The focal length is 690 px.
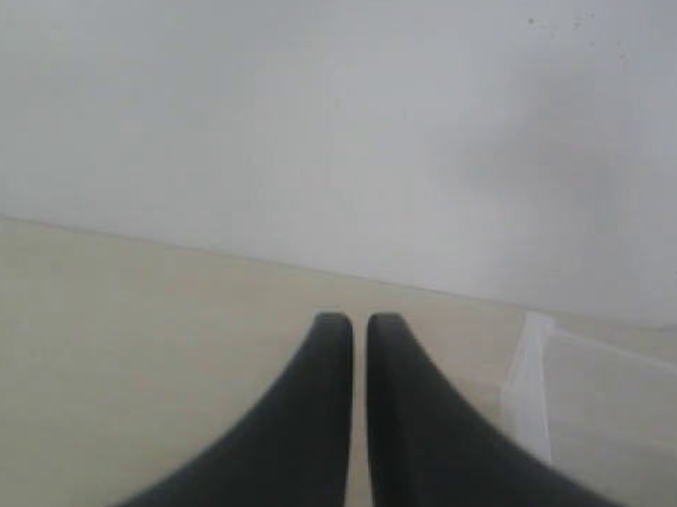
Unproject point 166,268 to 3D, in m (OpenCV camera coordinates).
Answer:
(-0.162, 0.013, 0.667)

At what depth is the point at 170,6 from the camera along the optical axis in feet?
1.915

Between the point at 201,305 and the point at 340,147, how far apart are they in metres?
0.185

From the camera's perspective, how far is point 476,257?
0.671m

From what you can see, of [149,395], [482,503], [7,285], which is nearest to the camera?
[482,503]

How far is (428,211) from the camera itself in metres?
0.653

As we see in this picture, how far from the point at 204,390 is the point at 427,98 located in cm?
30.1

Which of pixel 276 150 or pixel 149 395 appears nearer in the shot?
pixel 149 395

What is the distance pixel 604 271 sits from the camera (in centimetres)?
66.4

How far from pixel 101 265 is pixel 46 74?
0.584 feet

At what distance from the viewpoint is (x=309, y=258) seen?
69.3 cm

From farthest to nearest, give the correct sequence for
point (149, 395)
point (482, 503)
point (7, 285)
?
point (7, 285) > point (149, 395) > point (482, 503)

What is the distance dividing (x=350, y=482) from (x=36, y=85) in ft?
1.467

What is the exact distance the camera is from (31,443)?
0.441 metres

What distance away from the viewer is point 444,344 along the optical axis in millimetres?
618

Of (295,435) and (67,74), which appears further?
(67,74)

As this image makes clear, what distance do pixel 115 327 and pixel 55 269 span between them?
0.362ft

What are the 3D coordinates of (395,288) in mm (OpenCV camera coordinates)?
(58, 35, 705)

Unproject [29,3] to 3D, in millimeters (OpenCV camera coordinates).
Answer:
(-264, -214, 598)

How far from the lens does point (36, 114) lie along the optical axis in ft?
2.126

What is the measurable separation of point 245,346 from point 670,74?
415 millimetres

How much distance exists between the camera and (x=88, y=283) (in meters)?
0.621

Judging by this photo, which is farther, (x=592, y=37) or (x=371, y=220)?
(x=371, y=220)
